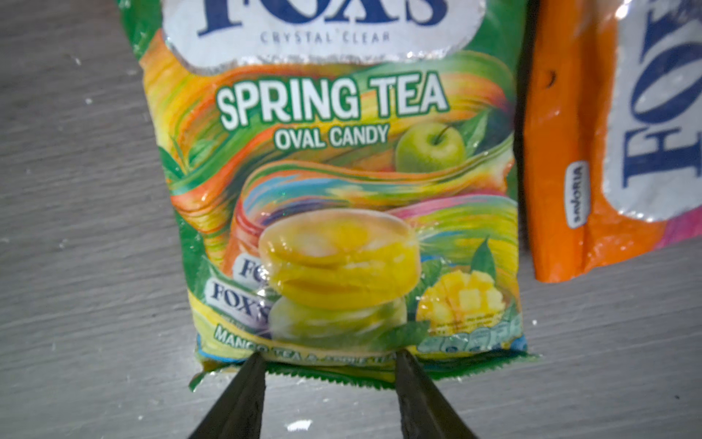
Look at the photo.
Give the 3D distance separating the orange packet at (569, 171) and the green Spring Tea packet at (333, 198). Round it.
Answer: ~9 cm
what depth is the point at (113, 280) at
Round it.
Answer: Its depth is about 11 cm.
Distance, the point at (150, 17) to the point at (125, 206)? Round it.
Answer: 7 cm
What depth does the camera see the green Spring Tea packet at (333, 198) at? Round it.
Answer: It's roughly 8 cm from the lens.
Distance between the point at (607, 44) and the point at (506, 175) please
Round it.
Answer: Close to 5 cm.
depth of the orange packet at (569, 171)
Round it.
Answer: I'd say 9 cm.
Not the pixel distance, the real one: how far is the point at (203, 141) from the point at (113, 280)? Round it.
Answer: approx 9 cm
